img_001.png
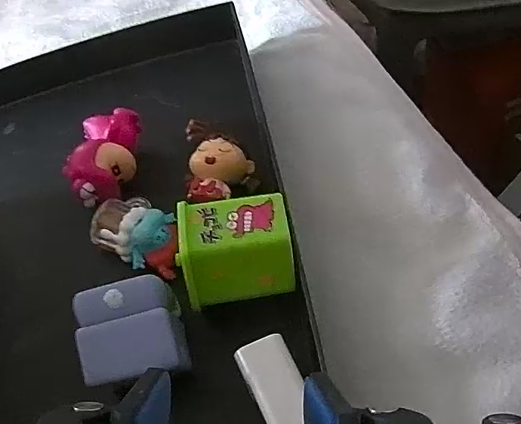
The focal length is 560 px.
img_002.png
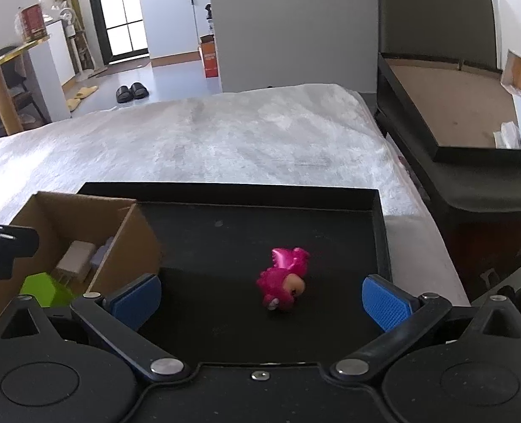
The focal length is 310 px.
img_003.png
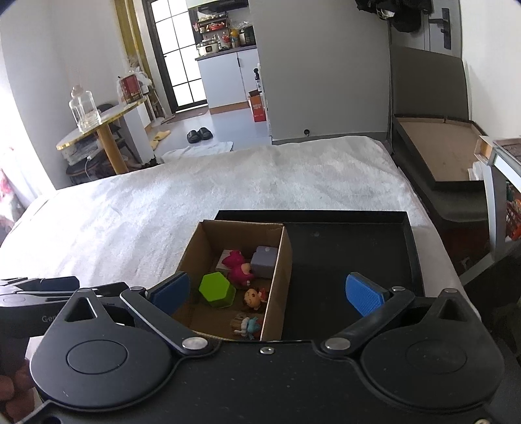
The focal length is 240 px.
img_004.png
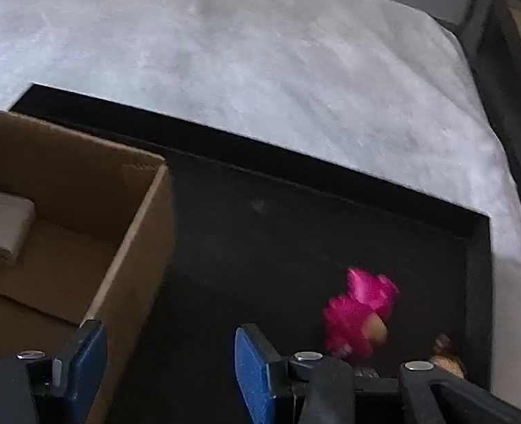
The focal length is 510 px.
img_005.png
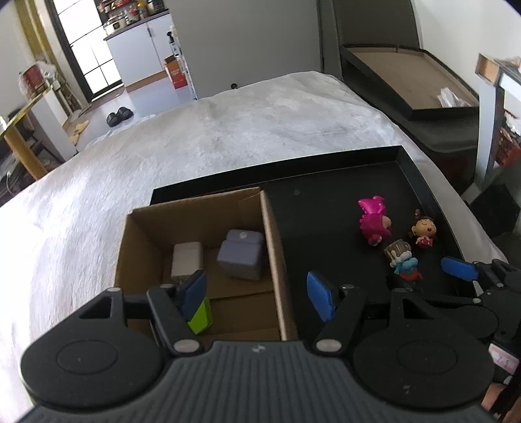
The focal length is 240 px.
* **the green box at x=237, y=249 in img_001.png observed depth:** 9.5 in
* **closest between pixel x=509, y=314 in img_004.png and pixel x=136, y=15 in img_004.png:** Pixel x=509, y=314 in img_004.png
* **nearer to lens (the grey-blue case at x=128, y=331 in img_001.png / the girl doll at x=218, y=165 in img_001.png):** The grey-blue case
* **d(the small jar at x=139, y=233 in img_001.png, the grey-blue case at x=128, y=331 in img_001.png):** 2.7 in
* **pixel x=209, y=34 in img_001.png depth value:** 16.0 in
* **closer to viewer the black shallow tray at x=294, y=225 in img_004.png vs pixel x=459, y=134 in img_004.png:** The black shallow tray at x=294, y=225 in img_004.png
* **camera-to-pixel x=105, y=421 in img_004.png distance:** 10.9 in
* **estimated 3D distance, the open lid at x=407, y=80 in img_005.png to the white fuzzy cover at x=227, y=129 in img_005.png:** 21.2 in
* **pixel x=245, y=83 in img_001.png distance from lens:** 14.9 in
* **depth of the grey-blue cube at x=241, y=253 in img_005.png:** 9.8 in
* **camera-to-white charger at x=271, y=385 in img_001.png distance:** 8.4 in
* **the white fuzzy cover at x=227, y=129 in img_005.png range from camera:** 19.6 in
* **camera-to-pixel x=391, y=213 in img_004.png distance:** 16.5 in
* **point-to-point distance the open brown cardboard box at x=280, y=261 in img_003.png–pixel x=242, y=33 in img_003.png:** 115.1 in
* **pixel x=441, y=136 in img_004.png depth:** 20.3 in
